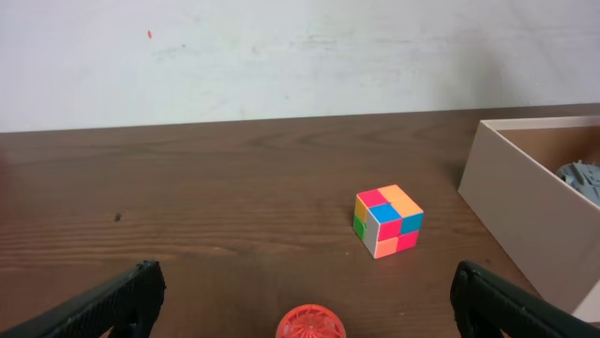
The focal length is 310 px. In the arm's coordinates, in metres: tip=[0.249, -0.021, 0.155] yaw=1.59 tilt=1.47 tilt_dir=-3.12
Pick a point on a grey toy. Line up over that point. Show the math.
Grey toy: at (579, 174)
Going straight down, the gripper lands: below the image
Error right in the image: about 0.283 m
Error up in the image: about 0.197 m
Image right, in the arm's axes = (cos(yaw), sin(yaw)) = (cos(1.59), sin(1.59)) = (-0.019, 1.000)
Image up, in the arm's axes = (-sin(yaw), cos(yaw)) = (-1.000, -0.019)
Move = error right * image right + error up * image up = 0.283 * (-0.019, 1.000) + 0.197 * (-1.000, -0.019) = (-0.202, 0.279) m
New position = tip + move = (0.249, -0.021) + (-0.202, 0.279) = (0.047, 0.258) m
Distance to move = sqrt((-0.202)^2 + 0.279^2) = 0.344 m
Lined up to begin with (within 0.02 m)? 0.344 >= 0.02, so no
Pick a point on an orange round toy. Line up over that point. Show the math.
Orange round toy: at (309, 322)
Going straight down, the gripper lands: below the image
Error right in the image: about 0.005 m
Error up in the image: about 0.070 m
Image right, in the arm's axes = (cos(yaw), sin(yaw)) = (cos(1.59), sin(1.59)) = (-0.019, 1.000)
Image up, in the arm's axes = (-sin(yaw), cos(yaw)) = (-1.000, -0.019)
Move = error right * image right + error up * image up = 0.005 * (-0.019, 1.000) + 0.070 * (-1.000, -0.019) = (-0.070, 0.004) m
New position = tip + move = (0.249, -0.021) + (-0.070, 0.004) = (0.179, -0.017) m
Distance to move = sqrt((-0.070)^2 + 0.004^2) = 0.070 m
Lined up to begin with (within 0.02 m)? 0.070 >= 0.02, so no
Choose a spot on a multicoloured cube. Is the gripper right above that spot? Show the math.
Multicoloured cube: at (388, 215)
Going straight down, the gripper lands: below the image
Error right in the image: about 0.082 m
Error up in the image: about 0.161 m
Image right, in the arm's axes = (cos(yaw), sin(yaw)) = (cos(1.59), sin(1.59)) = (-0.019, 1.000)
Image up, in the arm's axes = (-sin(yaw), cos(yaw)) = (-1.000, -0.019)
Move = error right * image right + error up * image up = 0.082 * (-0.019, 1.000) + 0.161 * (-1.000, -0.019) = (-0.163, 0.079) m
New position = tip + move = (0.249, -0.021) + (-0.163, 0.079) = (0.086, 0.058) m
Distance to move = sqrt((-0.163)^2 + 0.079^2) = 0.181 m
Lined up (within 0.02 m)? 0.181 >= 0.02, so no
